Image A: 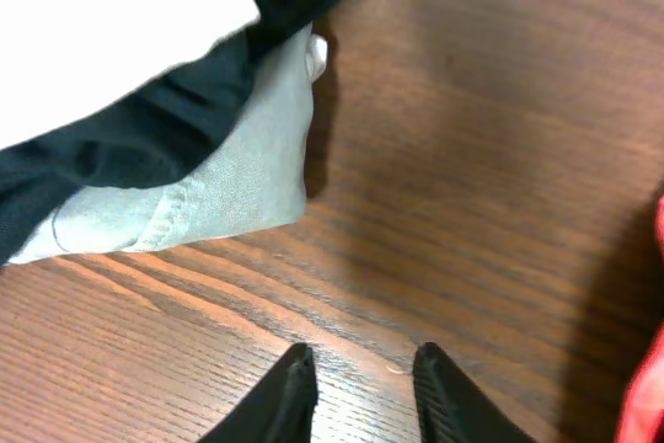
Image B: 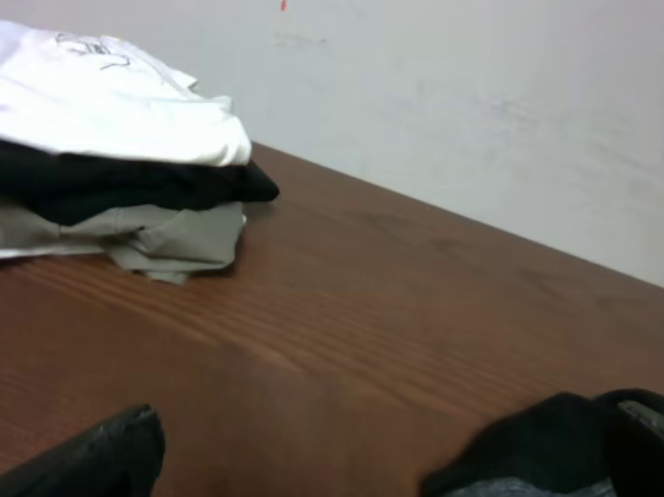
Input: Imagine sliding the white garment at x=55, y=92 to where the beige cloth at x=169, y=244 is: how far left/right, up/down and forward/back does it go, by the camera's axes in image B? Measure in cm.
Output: 5.9 cm right; 9.5 cm down; 2.8 cm forward
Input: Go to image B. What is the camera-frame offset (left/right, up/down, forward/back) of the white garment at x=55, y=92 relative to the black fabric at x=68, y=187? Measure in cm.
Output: 1.7 cm left; 6.2 cm up; 1.2 cm forward
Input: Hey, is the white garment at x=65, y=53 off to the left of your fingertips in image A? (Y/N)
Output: Y
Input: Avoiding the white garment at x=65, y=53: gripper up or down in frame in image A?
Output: Down
